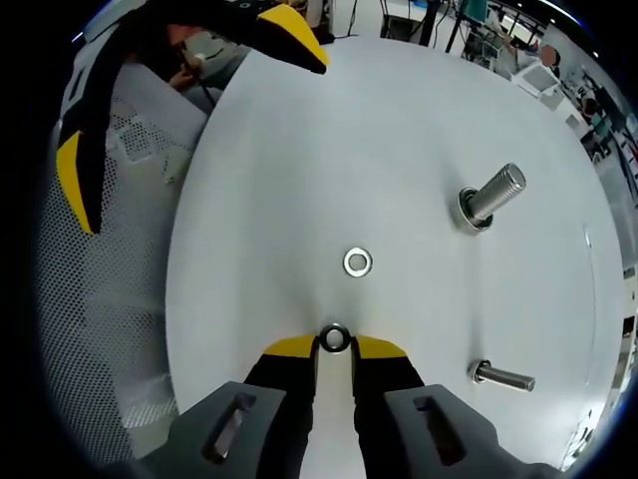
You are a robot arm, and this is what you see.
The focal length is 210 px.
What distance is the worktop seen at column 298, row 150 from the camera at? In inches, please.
I'd estimate 6.4 in.
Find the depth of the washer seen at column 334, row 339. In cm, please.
Depth: 11.9 cm.
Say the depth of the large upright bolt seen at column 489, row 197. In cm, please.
10.5 cm, roughly.
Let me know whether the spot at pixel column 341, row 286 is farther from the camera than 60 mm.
Yes
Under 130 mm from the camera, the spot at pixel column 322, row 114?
No
